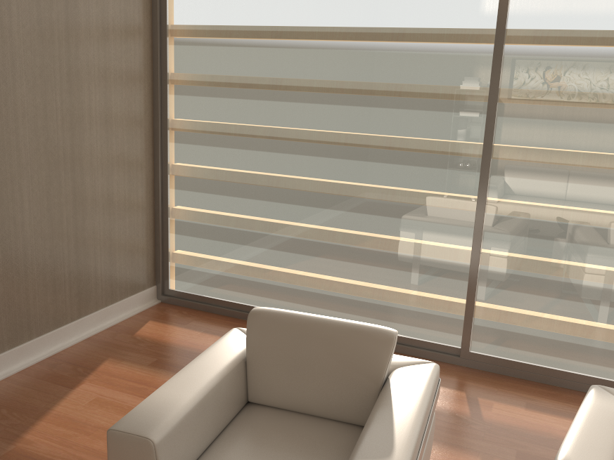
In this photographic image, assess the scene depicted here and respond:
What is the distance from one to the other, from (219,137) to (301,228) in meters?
0.81

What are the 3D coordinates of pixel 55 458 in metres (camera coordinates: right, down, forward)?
(-1.07, 0.97, 2.66)

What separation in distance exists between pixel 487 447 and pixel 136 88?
2.97 metres

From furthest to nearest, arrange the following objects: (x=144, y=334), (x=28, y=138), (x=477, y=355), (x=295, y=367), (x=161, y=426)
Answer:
1. (x=144, y=334)
2. (x=477, y=355)
3. (x=28, y=138)
4. (x=295, y=367)
5. (x=161, y=426)

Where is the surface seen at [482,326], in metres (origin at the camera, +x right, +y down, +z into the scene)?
(1.02, 0.56, 3.61)

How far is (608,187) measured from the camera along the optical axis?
10.5 feet

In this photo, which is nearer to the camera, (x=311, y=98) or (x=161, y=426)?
(x=161, y=426)

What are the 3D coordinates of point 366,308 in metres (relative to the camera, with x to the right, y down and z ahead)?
(0.38, 0.49, 3.91)

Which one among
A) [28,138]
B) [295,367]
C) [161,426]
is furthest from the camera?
[28,138]

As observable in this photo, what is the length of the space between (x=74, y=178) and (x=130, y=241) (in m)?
0.68

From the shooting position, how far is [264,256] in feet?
13.6

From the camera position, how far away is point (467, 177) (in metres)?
3.50

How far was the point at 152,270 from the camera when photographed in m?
4.47

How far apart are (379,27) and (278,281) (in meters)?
1.72

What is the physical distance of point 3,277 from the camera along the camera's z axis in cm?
328

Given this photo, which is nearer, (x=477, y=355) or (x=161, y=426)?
(x=161, y=426)

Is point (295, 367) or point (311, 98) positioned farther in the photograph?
point (311, 98)

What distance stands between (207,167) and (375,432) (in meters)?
2.65

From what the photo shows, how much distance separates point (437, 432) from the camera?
2982 millimetres

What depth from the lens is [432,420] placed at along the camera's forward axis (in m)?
2.38

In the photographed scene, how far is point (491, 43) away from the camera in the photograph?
331cm

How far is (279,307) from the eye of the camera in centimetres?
416

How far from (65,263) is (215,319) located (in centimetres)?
107
